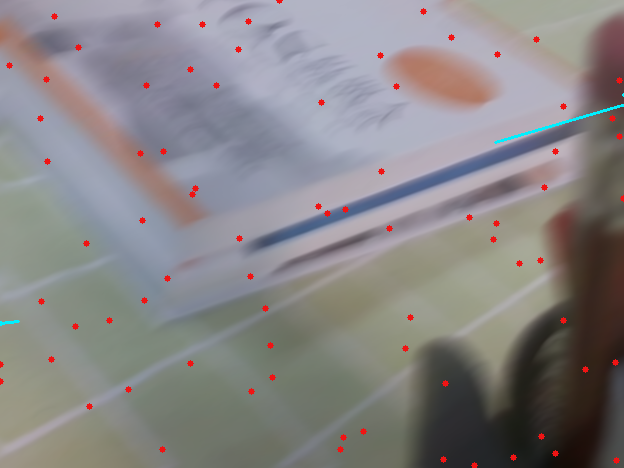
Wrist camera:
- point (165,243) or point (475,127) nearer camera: point (165,243)
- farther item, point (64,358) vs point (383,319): point (383,319)
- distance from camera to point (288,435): 23.9 cm
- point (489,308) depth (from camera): 31.5 cm
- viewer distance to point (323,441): 24.1 cm
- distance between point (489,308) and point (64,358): 16.6 cm
